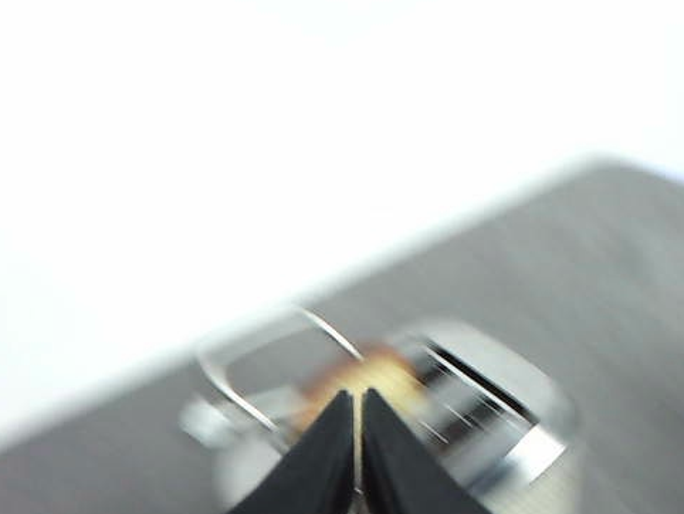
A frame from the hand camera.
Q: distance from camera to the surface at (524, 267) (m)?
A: 0.944
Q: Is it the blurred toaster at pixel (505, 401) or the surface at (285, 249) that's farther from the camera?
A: surface at (285, 249)
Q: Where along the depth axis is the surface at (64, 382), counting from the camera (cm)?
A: 78.5
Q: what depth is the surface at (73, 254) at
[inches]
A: 28.7
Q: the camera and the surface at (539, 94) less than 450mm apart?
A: Nope
